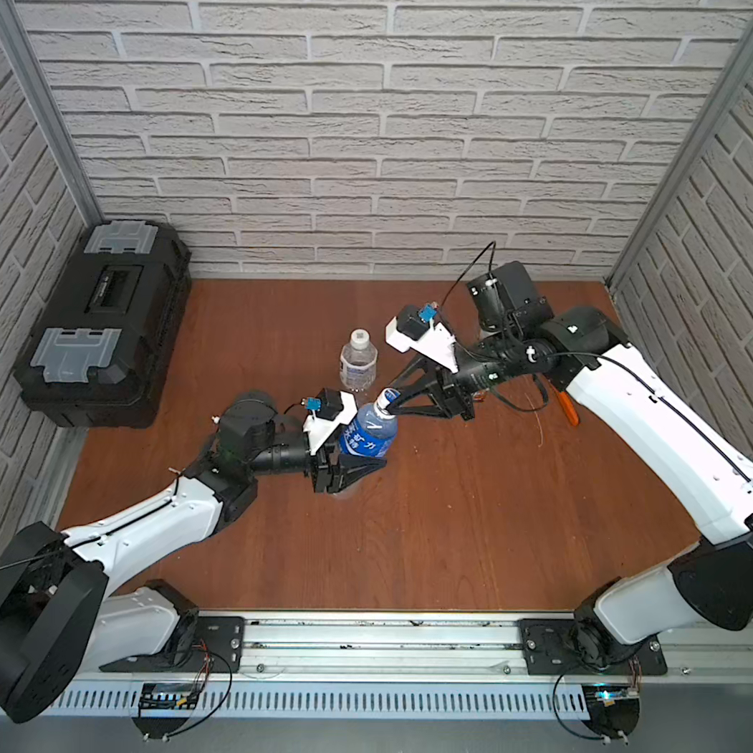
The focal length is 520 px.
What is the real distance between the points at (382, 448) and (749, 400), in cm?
64.3
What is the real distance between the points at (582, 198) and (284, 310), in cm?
68.8
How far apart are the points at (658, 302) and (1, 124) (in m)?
1.289
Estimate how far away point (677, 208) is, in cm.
105.3
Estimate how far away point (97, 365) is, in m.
0.848
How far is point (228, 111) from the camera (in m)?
0.953
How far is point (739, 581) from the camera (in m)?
0.421
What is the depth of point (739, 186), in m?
0.887
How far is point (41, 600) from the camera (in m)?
0.482
